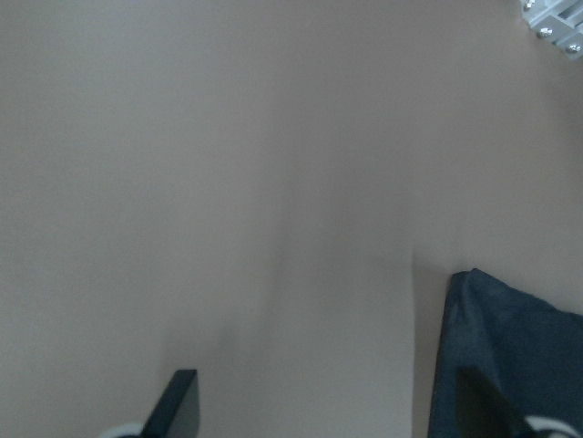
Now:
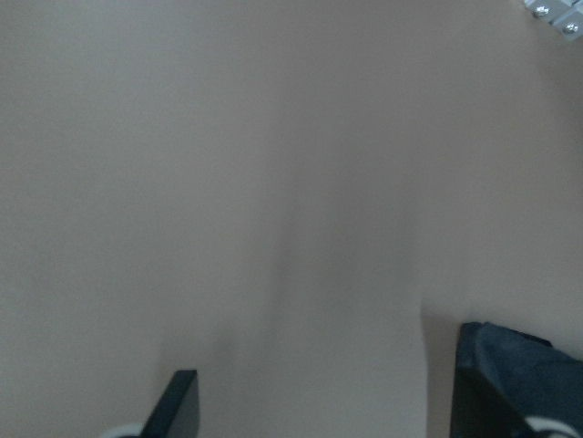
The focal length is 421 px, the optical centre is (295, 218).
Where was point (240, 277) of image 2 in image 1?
[258, 296]
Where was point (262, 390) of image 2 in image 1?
[280, 403]
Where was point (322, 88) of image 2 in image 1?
[335, 112]
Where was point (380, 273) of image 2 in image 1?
[389, 290]
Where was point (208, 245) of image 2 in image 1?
[228, 266]
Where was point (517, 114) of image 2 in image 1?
[521, 133]
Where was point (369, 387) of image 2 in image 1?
[379, 399]
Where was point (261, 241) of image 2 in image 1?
[278, 261]
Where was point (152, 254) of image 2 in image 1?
[177, 275]
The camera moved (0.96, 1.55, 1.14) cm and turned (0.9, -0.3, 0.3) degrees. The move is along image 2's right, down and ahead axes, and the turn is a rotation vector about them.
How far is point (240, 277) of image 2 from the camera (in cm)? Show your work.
Same point in image 1: (258, 296)
Lens distortion: small
Corrected for the turn = (258, 296) rotated by (-0.9, 0.3, -0.3) degrees = (261, 303)
Disparity in y = 303 - 277 = 26 px
Pixels from centre = 303 - 218 = 85 px
Depth = (focal length * move down - pixels from centre * move ahead) / disparity = (421 * 1.55 - 85 * 1.14) / 26 = (652.55 - 96.9) / 26 = 555.65 / 26 = 21.4 cm
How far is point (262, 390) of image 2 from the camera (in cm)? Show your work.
Same point in image 1: (280, 403)
Lens distortion: small
Corrected for the turn = (280, 403) rotated by (-0.9, 0.3, -0.3) degrees = (283, 411)
Disparity in x = 283 - 262 = 21 px
Pixels from centre = 283 - 295 = -12 px
Depth = (focal length * move right - pixels from centre * move ahead) / disparity = (421 * 0.96 - (-12) * 1.14) / 21 = (404.16 - (-13.68)) / 21 = 417.84 / 21 = 19.9 cm
